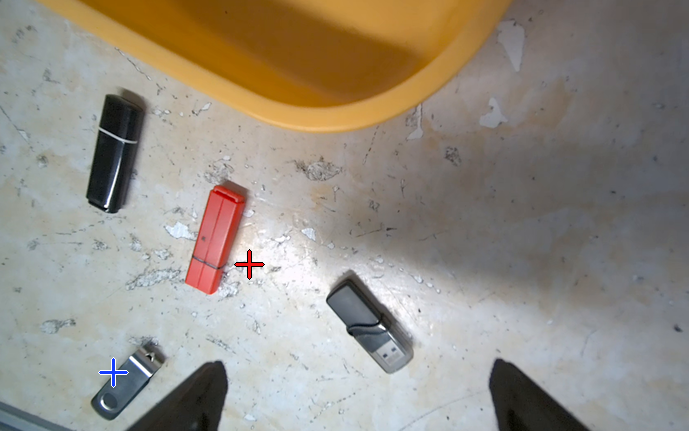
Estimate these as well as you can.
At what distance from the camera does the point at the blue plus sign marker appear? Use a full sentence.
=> Relative to the camera, the point at the blue plus sign marker sits at a depth of 7.1 inches.
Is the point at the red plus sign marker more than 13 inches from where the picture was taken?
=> nope
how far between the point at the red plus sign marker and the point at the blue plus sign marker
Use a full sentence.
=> The point at the red plus sign marker and the point at the blue plus sign marker are 4.9 inches apart.
